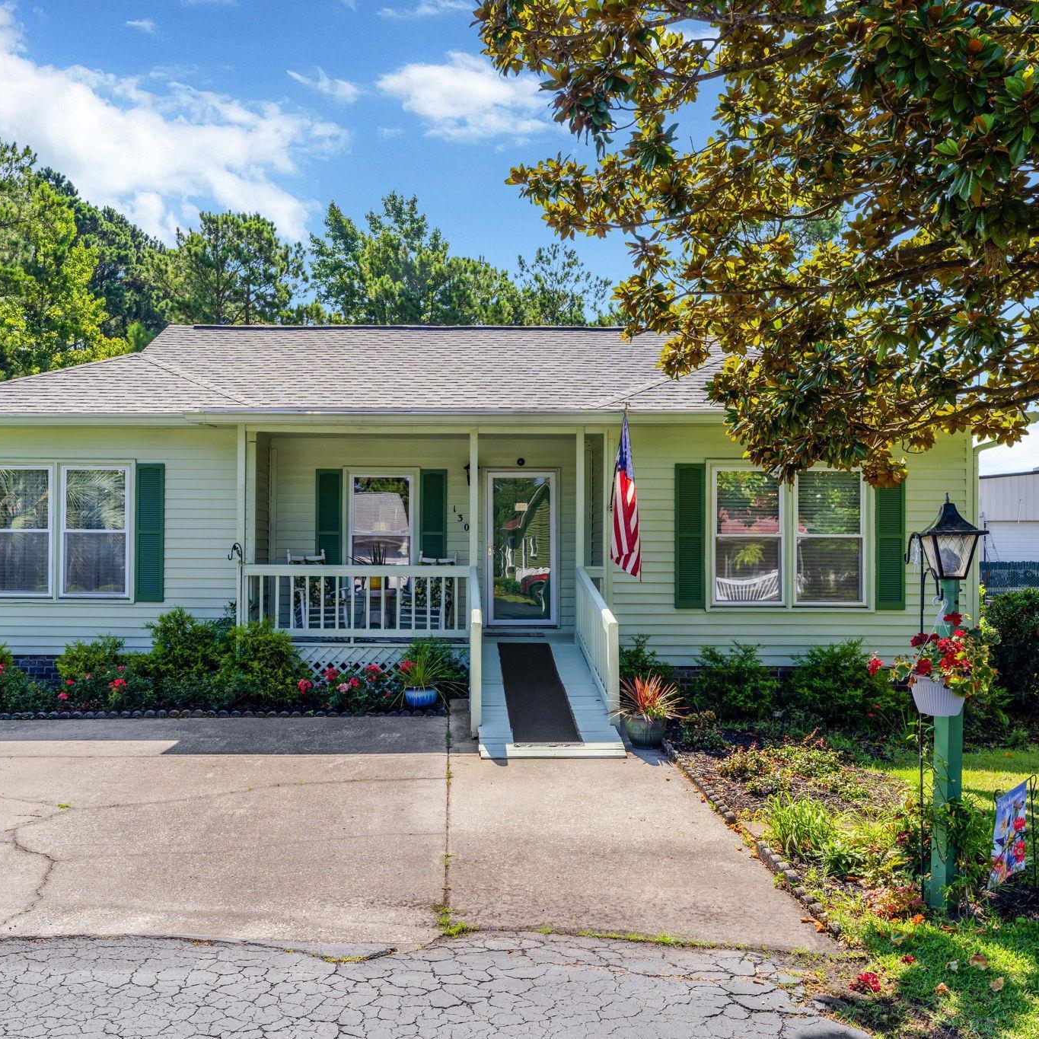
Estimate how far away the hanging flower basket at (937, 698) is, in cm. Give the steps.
Opposite edges: (910, 687), (964, 701)
Actual size ≈ 28.5 cm
Size in the image = √((964 - 910)² + (701 - 687)²) = 56 px
Focal length ≈ 870 px
Depth = focal length × actual size / size in the image = 870 × 28.5 / 56 = 442.8 cm
